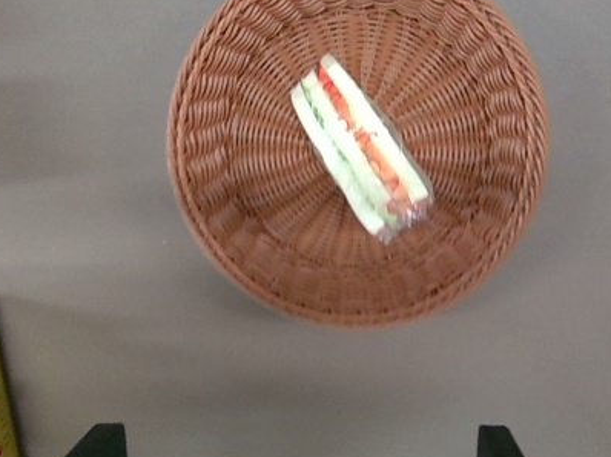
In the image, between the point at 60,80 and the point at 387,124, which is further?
the point at 60,80

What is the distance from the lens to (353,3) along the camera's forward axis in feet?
1.524

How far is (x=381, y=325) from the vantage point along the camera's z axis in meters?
0.494

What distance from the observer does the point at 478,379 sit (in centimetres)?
56.1

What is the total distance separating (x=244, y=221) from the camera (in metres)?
0.520

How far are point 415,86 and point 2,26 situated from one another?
1.126 ft

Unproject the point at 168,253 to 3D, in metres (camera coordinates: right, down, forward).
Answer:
(-0.124, 0.023, 0.554)

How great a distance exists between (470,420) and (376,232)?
0.285 metres

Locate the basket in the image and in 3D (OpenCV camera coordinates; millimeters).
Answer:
[217,143], at (-72, -70, 501)

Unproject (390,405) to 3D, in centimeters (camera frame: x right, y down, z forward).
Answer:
(8.4, 17.4, 57.6)

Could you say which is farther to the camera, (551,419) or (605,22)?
(551,419)

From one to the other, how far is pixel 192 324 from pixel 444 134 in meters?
0.291

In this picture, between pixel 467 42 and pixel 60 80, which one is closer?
pixel 467 42

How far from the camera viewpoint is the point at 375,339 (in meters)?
0.559

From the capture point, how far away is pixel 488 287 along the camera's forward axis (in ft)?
1.754

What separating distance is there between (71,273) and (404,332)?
0.315 m

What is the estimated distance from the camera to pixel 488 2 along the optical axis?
1.365 feet

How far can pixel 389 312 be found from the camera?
496mm
